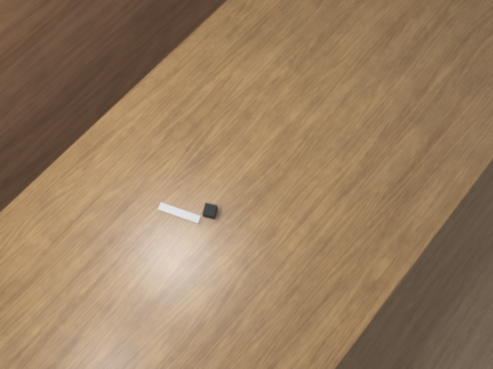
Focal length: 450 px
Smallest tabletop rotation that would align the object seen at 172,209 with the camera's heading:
67 degrees
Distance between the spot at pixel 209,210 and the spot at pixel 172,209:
7.8 cm
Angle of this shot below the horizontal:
71 degrees
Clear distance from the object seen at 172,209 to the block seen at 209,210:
0.4 cm
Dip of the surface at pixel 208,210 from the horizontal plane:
1 degree
